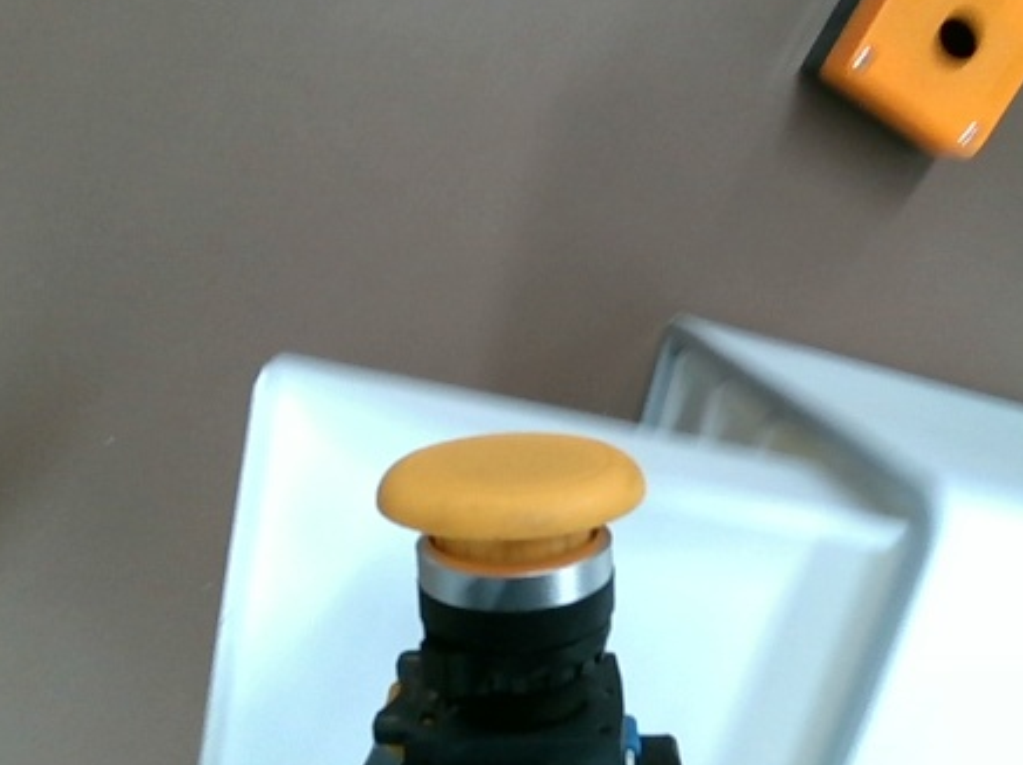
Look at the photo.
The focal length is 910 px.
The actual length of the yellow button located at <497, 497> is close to 37 millimetres.
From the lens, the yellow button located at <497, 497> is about 125 millimetres away.
